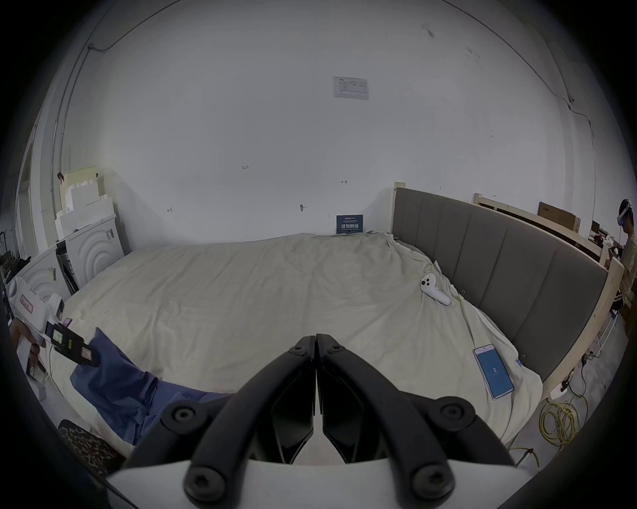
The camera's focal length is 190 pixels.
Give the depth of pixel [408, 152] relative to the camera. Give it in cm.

105.9 centimetres

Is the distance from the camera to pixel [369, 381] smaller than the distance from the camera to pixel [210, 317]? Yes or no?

yes

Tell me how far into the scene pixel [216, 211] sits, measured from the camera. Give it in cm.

112.1 centimetres

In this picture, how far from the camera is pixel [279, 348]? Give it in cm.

41.3 centimetres

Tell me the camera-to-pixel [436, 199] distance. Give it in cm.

67.0 centimetres

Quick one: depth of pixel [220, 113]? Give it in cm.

86.3 centimetres

